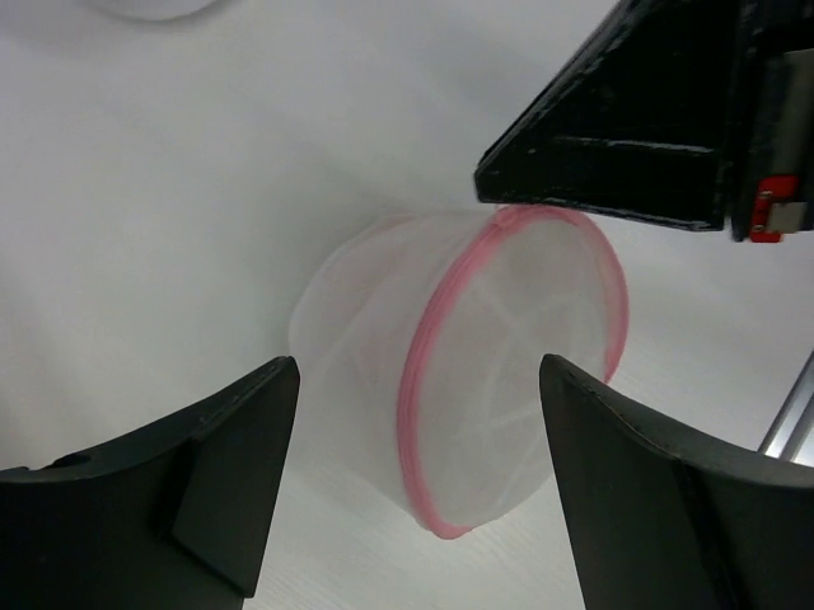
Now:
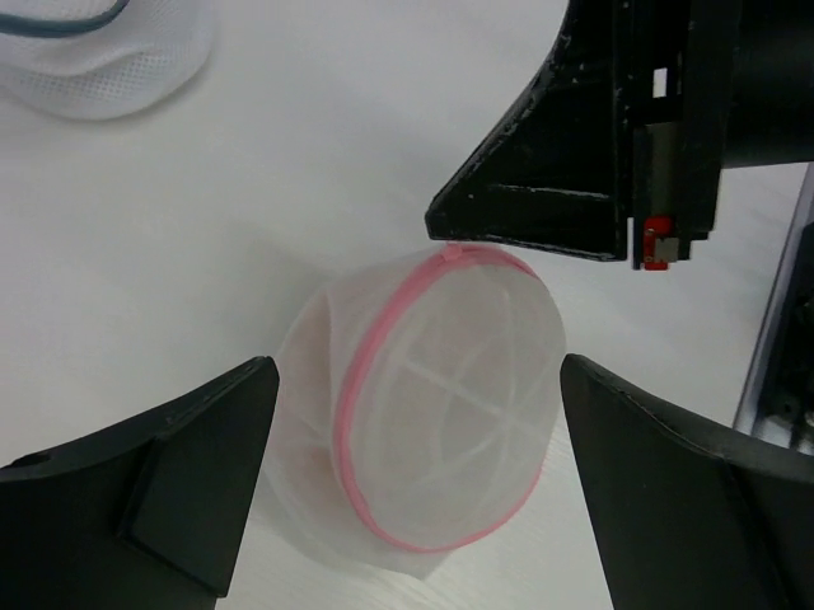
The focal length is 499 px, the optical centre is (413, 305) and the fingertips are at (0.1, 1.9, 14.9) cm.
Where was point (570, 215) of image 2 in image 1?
[656, 174]
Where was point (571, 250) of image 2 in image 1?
[653, 217]
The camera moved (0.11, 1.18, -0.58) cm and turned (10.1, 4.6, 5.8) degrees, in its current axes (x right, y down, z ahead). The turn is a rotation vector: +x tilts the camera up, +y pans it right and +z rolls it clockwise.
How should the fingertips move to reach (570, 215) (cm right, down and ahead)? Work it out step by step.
Same point in image 1: (656, 174)
Lens distortion: small
With the camera's turn undone = (656, 174) rotated by (-10.1, -4.6, -5.8) degrees = (592, 247)
Parallax in y = 247 - 215 = 32 px
Pixels from centre = 247 - 305 = -58 px
Depth = (focal length · move down - pixels from centre · move ahead) / parallax = (499 · 1.18 - (-58) · (-0.58)) / 32 = (588.82 - 33.64) / 32 = 555.18 / 32 = 17.3 cm
Right of the camera = (x - centre x) · depth / focal length = (570 - 413) · 17.3 / 499 = 5.4 cm
Down from the camera = (y - centre y) · depth / focal length = (215 - 305) · 17.3 / 499 = -3.1 cm
From the fingertips = (right, down, depth) - fingertips = (5.4, -3.1, 17.3) - (0.1, 1.9, 14.9) = (5.3, -5.0, 2.4) cm
Between the fingers? no
